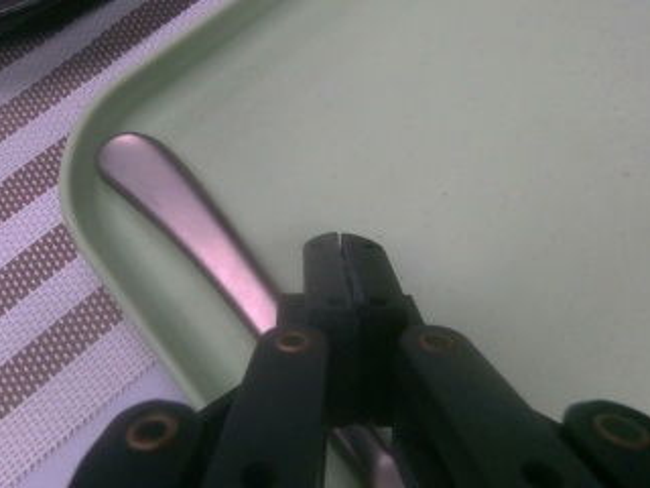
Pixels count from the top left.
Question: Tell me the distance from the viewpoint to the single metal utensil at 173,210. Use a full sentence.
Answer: The estimated depth of the single metal utensil at 173,210 from the camera is 11.6 cm.

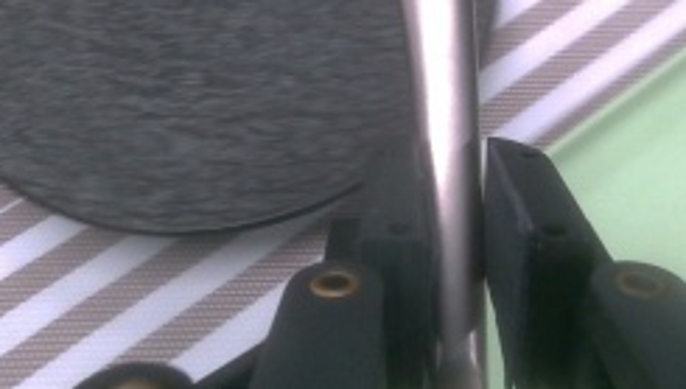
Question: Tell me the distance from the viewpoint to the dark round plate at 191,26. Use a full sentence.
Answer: The estimated depth of the dark round plate at 191,26 from the camera is 23.2 cm.

